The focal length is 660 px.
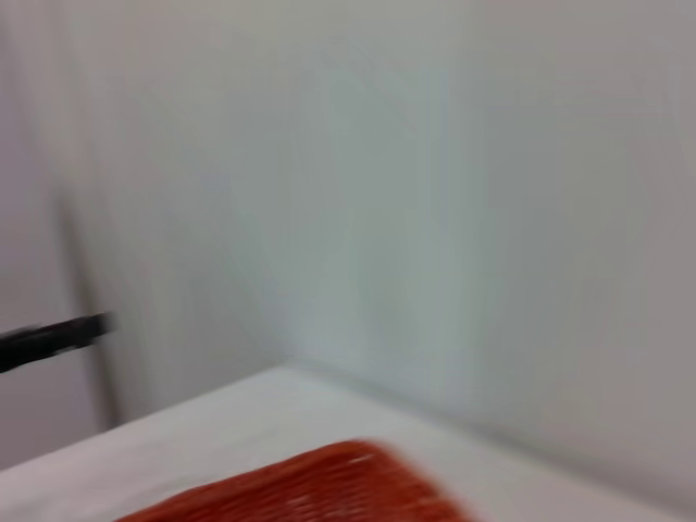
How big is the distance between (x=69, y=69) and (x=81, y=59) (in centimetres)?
5.3

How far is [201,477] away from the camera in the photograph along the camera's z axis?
60.9 cm

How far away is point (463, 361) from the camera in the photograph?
1.938 feet

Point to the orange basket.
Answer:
(317, 483)

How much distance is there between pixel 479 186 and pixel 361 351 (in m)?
0.256

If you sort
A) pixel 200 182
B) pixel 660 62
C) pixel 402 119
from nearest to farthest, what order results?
pixel 660 62, pixel 402 119, pixel 200 182

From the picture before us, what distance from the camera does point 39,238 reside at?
44.08 inches

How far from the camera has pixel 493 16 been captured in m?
0.472

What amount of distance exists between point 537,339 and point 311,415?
273 millimetres

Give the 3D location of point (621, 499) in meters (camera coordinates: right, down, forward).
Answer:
(0.191, 0.171, 0.478)

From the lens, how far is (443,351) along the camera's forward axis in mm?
609

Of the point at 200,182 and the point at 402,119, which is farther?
the point at 200,182

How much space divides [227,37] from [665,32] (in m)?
0.476

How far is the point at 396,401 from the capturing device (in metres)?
0.685

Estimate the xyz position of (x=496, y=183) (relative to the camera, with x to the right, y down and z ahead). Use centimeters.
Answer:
(10.9, -6.1, 50.9)

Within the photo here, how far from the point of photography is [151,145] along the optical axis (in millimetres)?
927

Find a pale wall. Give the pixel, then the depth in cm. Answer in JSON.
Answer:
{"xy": [435, 218], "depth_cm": 56.9}

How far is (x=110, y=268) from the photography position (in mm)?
1159
